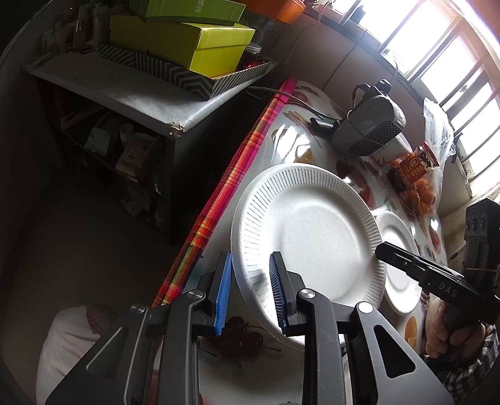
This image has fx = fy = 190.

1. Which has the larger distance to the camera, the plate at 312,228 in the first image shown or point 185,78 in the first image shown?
point 185,78 in the first image shown
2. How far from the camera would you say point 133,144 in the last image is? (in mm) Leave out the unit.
398
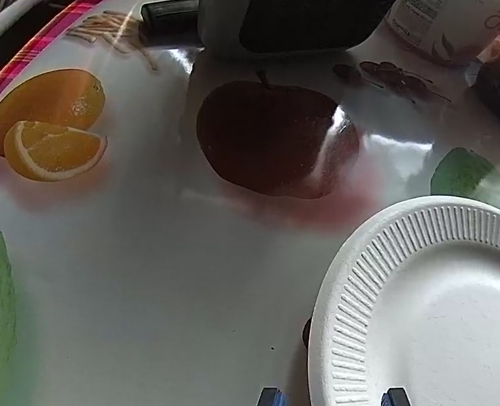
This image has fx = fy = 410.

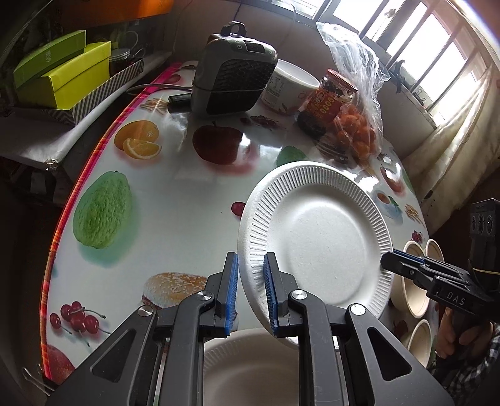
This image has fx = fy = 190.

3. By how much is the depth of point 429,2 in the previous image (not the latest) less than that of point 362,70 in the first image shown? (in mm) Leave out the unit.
136
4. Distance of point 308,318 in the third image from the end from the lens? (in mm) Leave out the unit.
68
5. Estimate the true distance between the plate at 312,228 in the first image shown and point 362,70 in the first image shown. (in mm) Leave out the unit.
570
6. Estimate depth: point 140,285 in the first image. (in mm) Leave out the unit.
609
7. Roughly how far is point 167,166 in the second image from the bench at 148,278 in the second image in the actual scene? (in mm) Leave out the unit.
54
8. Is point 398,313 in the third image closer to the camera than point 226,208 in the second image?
No.
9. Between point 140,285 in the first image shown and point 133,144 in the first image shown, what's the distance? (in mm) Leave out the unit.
515
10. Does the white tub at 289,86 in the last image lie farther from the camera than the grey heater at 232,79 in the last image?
Yes.
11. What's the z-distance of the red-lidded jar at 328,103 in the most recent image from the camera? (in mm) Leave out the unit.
283
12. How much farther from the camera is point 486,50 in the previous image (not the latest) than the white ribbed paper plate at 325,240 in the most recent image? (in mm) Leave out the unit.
115
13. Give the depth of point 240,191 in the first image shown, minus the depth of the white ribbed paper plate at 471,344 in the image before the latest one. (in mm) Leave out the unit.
40
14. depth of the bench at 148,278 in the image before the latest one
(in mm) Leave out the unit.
148
